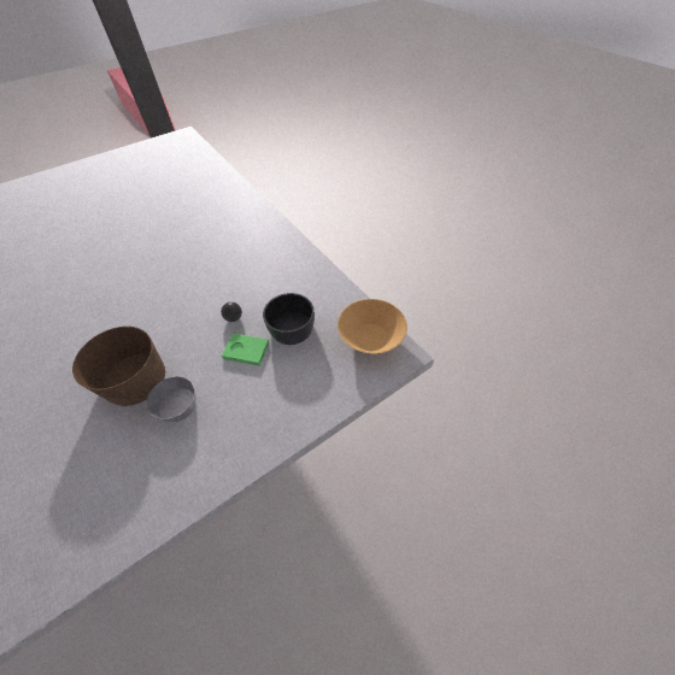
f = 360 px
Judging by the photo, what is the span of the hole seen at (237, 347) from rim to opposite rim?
1.0 inches
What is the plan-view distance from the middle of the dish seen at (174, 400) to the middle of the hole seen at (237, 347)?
5.9 inches
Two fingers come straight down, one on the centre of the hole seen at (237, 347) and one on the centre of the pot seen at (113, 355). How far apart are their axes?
7.8 inches
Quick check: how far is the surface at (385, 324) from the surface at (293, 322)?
7.5 inches
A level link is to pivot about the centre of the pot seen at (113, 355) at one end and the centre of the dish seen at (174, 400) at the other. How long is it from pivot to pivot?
4.5 inches
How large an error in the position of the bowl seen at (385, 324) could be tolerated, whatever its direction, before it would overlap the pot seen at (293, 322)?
1.9 inches
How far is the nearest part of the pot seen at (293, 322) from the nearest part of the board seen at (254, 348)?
0.4 inches
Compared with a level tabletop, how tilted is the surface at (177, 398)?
0°
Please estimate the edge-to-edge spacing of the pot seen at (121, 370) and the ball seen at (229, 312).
5.5 inches
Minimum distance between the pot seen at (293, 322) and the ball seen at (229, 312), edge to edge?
2.3 inches
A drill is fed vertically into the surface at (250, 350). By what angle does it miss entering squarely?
1°
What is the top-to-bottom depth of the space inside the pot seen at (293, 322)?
1.9 inches
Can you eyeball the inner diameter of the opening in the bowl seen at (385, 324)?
5.1 inches
